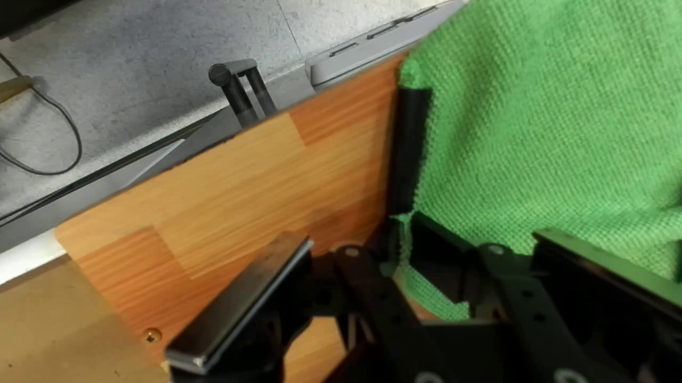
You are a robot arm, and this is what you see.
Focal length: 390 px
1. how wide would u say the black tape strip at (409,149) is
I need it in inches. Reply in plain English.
Side to side, the width of the black tape strip at (409,149) is about 0.5 inches.
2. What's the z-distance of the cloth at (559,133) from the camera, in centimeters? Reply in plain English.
The range from the camera to the cloth at (559,133) is 15.5 centimeters.
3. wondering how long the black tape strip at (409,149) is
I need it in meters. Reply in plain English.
The estimate for the length of the black tape strip at (409,149) is 0.050 meters.
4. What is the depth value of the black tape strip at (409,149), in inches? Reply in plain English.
The estimated depth of the black tape strip at (409,149) from the camera is 6.1 inches.
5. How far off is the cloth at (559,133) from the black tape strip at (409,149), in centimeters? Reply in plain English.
Going straight from the black tape strip at (409,149) to the cloth at (559,133) covers 5.9 centimeters.
